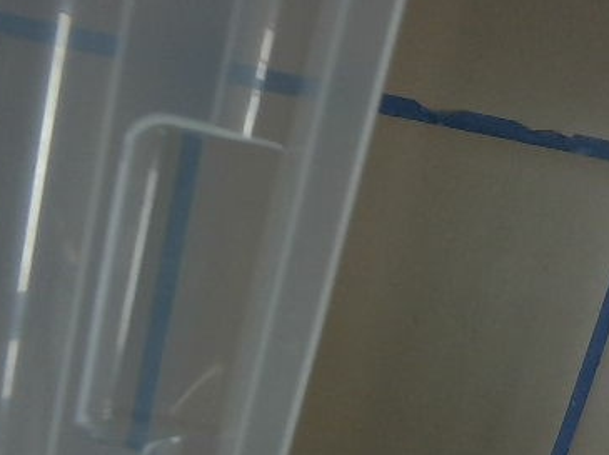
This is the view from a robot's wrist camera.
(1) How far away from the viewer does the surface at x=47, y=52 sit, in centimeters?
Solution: 35.1 cm
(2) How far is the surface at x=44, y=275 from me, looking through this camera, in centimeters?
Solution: 38.3 cm
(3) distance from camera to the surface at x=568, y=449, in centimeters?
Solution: 44.3 cm
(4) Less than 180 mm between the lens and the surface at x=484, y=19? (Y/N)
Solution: N
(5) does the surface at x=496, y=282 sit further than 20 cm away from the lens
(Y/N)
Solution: Y
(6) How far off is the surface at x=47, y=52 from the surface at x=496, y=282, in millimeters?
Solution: 248 mm
